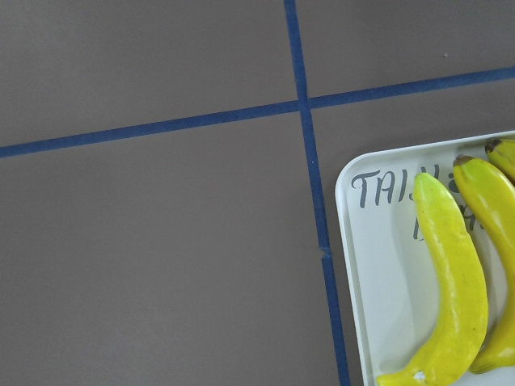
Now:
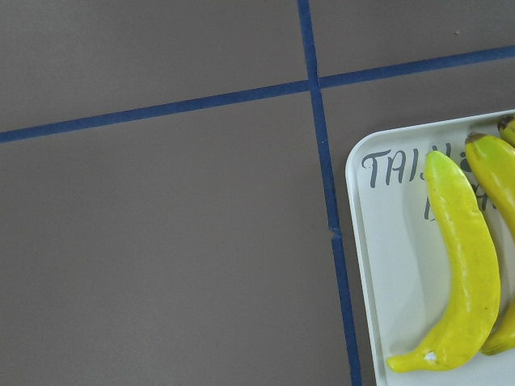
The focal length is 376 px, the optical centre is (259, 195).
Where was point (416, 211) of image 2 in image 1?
[405, 231]
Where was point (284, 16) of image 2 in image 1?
[275, 36]
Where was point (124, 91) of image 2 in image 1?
[113, 110]
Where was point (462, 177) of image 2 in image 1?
[450, 199]
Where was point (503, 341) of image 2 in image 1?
[490, 360]
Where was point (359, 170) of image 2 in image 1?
[349, 190]
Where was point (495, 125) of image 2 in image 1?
[482, 148]
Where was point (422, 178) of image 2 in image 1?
[411, 198]
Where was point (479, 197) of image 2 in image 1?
[466, 218]
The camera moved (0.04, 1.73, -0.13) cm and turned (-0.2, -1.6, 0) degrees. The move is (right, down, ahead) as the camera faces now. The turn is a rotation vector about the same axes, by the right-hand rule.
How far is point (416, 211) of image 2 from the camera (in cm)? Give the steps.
Same point in image 1: (405, 231)
Lens distortion: small
Corrected for the turn = (405, 231) rotated by (0.2, 1.6, 0) degrees = (417, 230)
Disparity in y = 230 - 211 = 19 px
Pixels from centre = 230 - 195 = 35 px
Depth = (focal length * move down - pixels from centre * move ahead) / disparity = (376 * 1.73 - 35 * (-0.13)) / 19 = (650.48 - (-4.55)) / 19 = 655.03 / 19 = 34.5 cm
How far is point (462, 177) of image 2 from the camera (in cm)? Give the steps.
Same point in image 1: (450, 199)
Lens distortion: small
Corrected for the turn = (450, 199) rotated by (0.2, 1.6, 0) degrees = (463, 198)
Disparity in y = 198 - 177 = 21 px
Pixels from centre = 198 - 195 = 3 px
Depth = (focal length * move down - pixels from centre * move ahead) / disparity = (376 * 1.73 - 3 * (-0.13)) / 21 = (650.48 - (-0.39)) / 21 = 650.87 / 21 = 31.0 cm
